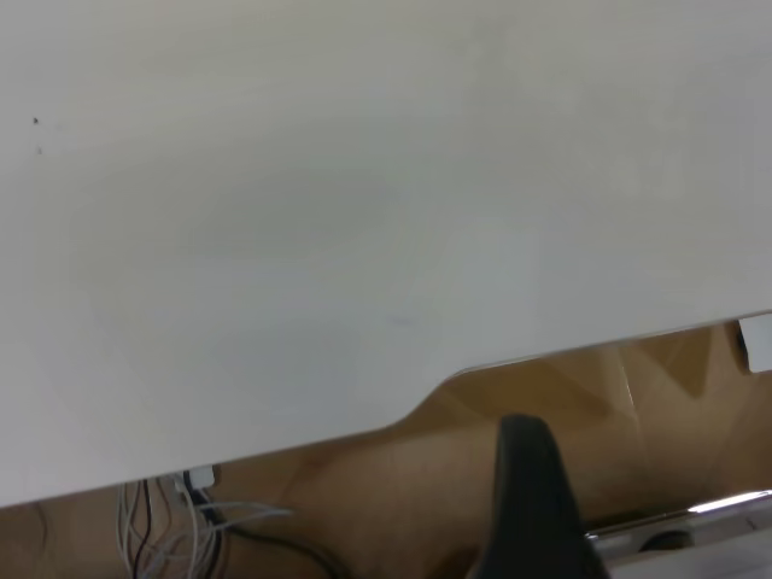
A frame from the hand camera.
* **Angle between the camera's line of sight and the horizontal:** 77 degrees
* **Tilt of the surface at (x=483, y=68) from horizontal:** 0 degrees
